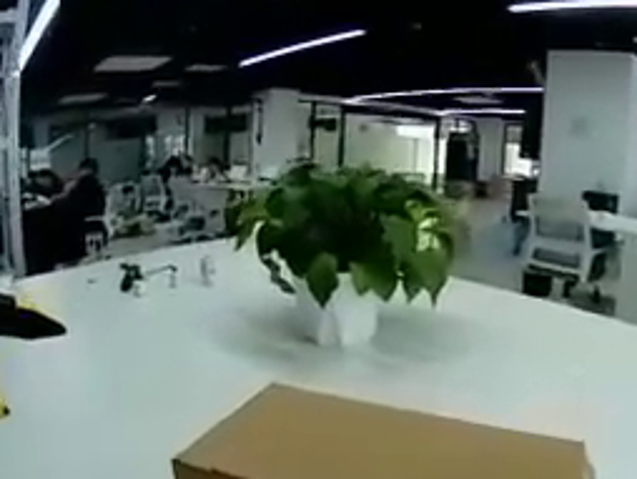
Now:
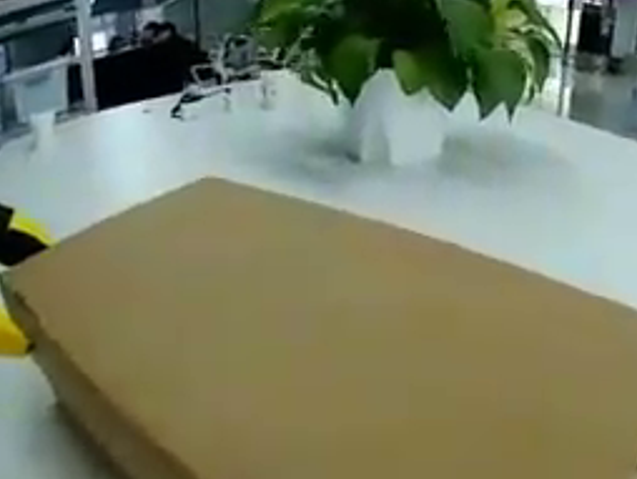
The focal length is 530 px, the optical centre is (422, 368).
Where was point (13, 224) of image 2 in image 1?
moved
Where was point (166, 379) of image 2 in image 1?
out of view
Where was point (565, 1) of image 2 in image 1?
[431, 131]
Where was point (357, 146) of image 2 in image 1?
[314, 332]
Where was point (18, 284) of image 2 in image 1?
[200, 466]
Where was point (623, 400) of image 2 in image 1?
out of view
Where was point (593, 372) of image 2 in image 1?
out of view
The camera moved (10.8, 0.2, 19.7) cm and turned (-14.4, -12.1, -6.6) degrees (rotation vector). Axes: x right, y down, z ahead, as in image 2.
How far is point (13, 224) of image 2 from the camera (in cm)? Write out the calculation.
In image 1: it moved, so can't triangulate
Depth by eye ~ 22.2 cm
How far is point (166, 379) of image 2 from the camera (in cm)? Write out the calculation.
In image 1: out of view, so can't triangulate
Depth by eye ~ 14.4 cm
